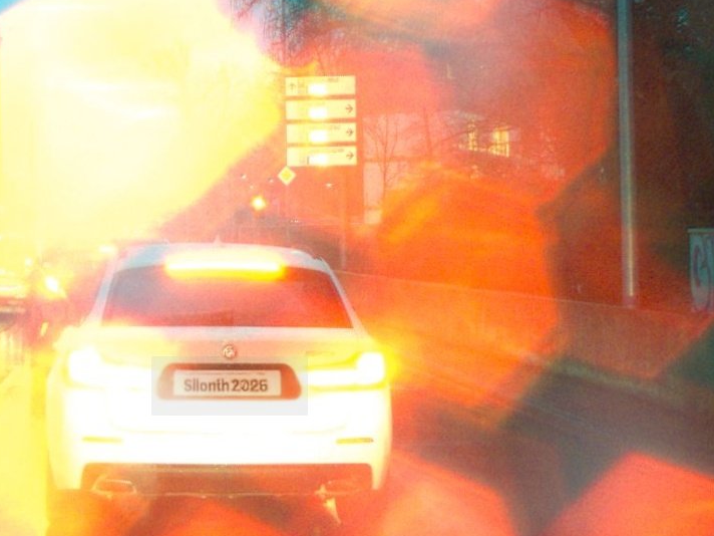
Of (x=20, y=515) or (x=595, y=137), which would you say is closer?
(x=20, y=515)

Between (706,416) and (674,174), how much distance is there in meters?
6.16

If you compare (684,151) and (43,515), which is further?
(684,151)

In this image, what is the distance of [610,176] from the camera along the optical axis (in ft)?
70.0

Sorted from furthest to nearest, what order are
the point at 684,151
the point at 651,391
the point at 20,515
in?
1. the point at 684,151
2. the point at 651,391
3. the point at 20,515

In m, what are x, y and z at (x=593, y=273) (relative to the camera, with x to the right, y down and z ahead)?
(3.21, 0.07, 22.79)

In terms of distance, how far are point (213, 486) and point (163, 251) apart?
1211 millimetres

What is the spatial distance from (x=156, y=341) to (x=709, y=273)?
9972 millimetres

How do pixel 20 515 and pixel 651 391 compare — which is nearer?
pixel 20 515

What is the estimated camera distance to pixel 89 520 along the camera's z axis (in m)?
7.70

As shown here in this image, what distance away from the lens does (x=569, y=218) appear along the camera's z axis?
23686mm

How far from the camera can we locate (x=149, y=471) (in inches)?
302

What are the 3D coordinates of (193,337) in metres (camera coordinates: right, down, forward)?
(-0.80, 0.32, 7.81)

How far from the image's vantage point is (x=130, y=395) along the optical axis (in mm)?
7723

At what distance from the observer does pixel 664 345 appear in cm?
1478

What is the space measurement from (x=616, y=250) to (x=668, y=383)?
21.6ft

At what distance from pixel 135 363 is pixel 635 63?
11.1 m

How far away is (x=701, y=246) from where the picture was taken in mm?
16845

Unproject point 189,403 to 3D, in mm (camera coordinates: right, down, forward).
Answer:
(-813, 620, 7798)

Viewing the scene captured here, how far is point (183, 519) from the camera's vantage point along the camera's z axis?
25.4 ft

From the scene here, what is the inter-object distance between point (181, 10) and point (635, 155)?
24.4m

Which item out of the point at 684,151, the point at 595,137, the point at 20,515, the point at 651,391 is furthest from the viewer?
the point at 595,137

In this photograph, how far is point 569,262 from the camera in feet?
78.2
